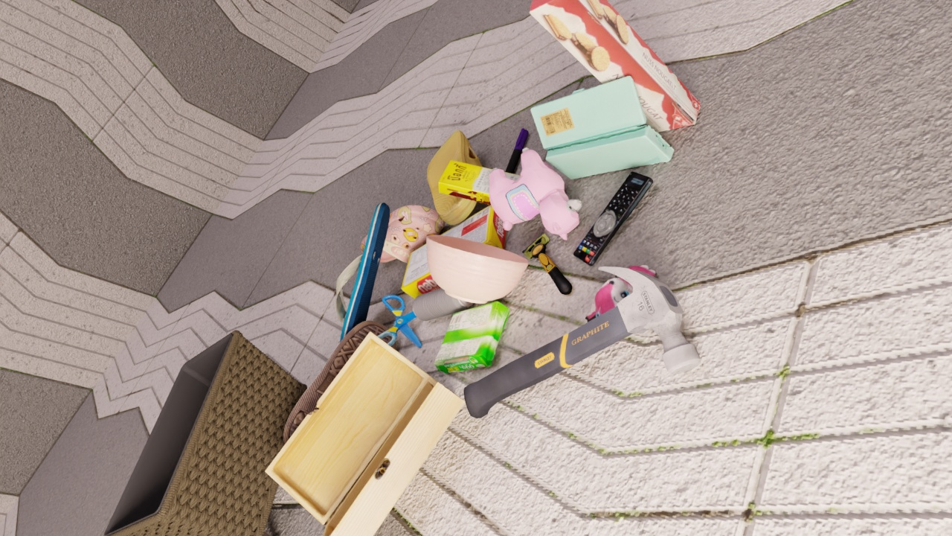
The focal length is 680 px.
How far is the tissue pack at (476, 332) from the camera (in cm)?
97.7
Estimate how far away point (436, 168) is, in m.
1.211
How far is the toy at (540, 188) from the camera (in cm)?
101.5
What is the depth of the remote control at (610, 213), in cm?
92.1
